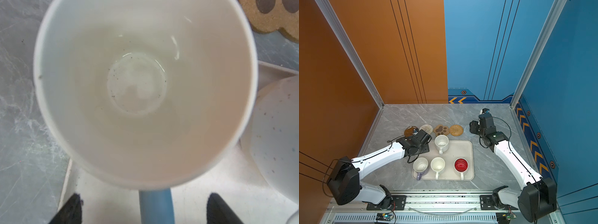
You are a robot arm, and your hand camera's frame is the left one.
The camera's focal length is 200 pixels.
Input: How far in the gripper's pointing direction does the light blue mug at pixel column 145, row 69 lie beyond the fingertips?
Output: Close to 3.6 in.
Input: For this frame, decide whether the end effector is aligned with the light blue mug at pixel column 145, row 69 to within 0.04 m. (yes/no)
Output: yes
